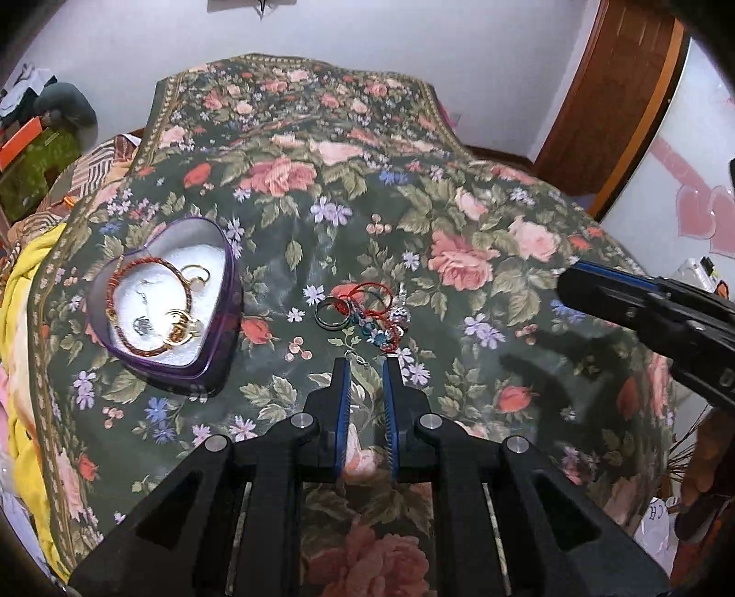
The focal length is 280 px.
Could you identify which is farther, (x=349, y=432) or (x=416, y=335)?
(x=416, y=335)

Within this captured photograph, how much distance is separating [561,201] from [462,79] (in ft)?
5.292

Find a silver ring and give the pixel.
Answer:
(332, 314)

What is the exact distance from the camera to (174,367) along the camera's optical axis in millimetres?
102

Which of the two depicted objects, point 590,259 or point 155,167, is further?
point 155,167

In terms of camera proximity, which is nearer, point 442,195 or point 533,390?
point 533,390

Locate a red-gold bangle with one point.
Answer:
[151,308]

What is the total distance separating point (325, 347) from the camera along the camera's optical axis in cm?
15.7

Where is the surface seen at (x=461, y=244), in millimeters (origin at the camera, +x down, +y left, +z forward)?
(-43, -77, 222)

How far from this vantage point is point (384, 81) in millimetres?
608

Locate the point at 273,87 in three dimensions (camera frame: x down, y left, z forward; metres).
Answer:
(-0.498, 0.227, 0.510)

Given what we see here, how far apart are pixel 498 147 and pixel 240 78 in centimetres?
195.9

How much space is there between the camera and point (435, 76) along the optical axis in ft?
4.045

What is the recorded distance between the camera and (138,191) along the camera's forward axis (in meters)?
0.192

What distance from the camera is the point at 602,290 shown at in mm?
88

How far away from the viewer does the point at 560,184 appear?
1580mm

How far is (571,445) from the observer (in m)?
0.118

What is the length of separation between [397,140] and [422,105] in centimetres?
23.8

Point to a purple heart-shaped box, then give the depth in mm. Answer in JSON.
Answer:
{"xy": [219, 312], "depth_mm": 125}

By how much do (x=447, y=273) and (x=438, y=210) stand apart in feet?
0.194

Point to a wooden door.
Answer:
[615,91]
